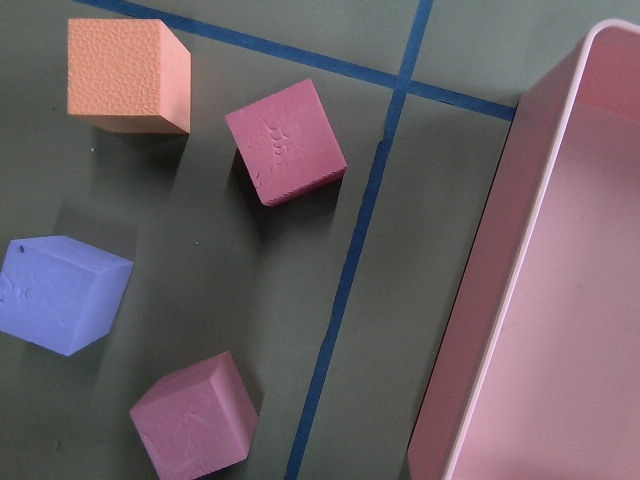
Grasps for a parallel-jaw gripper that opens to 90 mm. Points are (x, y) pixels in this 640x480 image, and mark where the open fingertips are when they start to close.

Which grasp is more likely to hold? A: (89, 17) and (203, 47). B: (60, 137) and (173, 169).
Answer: A

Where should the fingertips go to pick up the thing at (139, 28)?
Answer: [[121, 143], [191, 35]]

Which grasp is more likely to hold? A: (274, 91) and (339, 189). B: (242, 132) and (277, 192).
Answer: A

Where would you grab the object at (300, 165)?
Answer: [[236, 172], [343, 125]]

